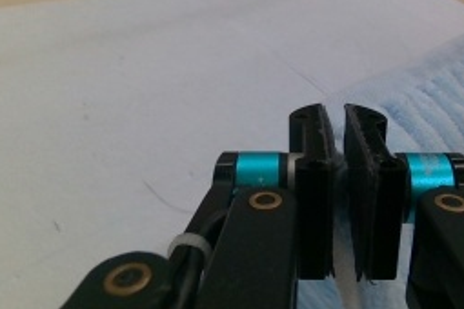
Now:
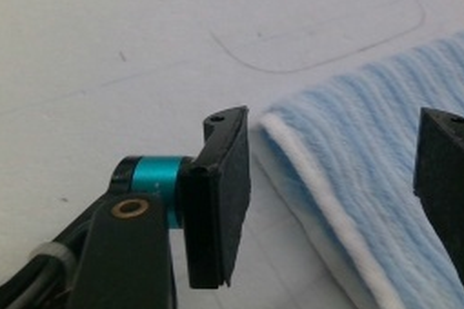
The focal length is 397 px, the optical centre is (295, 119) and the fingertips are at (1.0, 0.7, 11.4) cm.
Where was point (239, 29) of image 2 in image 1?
[171, 172]
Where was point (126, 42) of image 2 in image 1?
[59, 209]
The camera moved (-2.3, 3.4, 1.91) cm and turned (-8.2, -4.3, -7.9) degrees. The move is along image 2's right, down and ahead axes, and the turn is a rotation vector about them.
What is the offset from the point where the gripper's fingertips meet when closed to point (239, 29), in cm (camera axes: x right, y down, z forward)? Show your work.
Same point in image 1: (171, 172)
Lens distortion: small
Corrected for the turn = (171, 172) rotated by (8.2, 4.3, 7.9) degrees = (202, 100)
Shift in y = 100 - 29 = 71 px
Pixels from centre = 100 - 119 = -19 px
Depth = (focal length * move down - pixels from centre * move ahead) / shift = (397 * 3.4 - (-19) * 1.91) / 71 = (1349.8 - (-36.29)) / 71 = 1386.09 / 71 = 19.5 cm
Right of the camera = (x - centre x) * depth / focal length = (239 - 295) * 19.5 / 397 = -2.8 cm
Down from the camera = (y - centre y) * depth / focal length = (29 - 119) * 19.5 / 397 = -4.4 cm
From the fingertips = (right, down, depth) - fingertips = (-2.8, -4.4, 19.5) - (1.0, 0.7, 11.4) = (-3.8, -5.1, 8.1) cm
Between the fingers? no
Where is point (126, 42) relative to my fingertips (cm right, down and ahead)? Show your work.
Same point in image 1: (59, 209)
Lens distortion: small
Corrected for the turn = (59, 209) rotated by (8.2, 4.3, 7.9) degrees = (95, 119)
Shift in y = 119 - 42 = 77 px
Pixels from centre = 119 - 119 = 0 px
Depth = (focal length * move down - pixels from centre * move ahead) / shift = (397 * 3.4 - 0 * 1.91) / 77 = (1349.8 - 0) / 77 = 1349.8 / 77 = 17.5 cm
Right of the camera = (x - centre x) * depth / focal length = (126 - 295) * 17.5 / 397 = -7.4 cm
Down from the camera = (y - centre y) * depth / focal length = (42 - 119) * 17.5 / 397 = -3.4 cm
From the fingertips = (right, down, depth) - fingertips = (-7.4, -3.4, 17.5) - (1.0, 0.7, 11.4) = (-8.4, -4.1, 6.1) cm
Between the fingers? no
